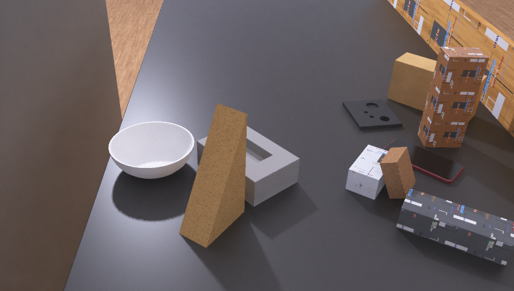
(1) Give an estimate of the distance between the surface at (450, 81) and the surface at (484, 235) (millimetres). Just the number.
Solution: 324
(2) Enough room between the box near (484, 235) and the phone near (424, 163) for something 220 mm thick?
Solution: No
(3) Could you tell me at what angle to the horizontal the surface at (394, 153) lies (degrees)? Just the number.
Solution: 25
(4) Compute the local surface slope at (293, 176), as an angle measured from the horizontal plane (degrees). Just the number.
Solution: 90
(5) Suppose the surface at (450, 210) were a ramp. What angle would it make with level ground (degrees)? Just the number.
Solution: 0
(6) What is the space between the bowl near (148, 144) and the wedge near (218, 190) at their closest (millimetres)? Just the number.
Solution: 80
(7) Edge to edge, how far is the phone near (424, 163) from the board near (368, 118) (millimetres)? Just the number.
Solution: 52
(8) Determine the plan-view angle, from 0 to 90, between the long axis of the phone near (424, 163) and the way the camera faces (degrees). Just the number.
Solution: 50
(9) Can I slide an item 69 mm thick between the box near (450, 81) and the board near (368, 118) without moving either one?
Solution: No
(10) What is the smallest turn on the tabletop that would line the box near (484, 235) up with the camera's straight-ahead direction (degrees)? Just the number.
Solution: 64
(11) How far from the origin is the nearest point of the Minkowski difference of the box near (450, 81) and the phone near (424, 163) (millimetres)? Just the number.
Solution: 16
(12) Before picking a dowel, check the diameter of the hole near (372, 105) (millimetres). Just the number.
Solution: 29
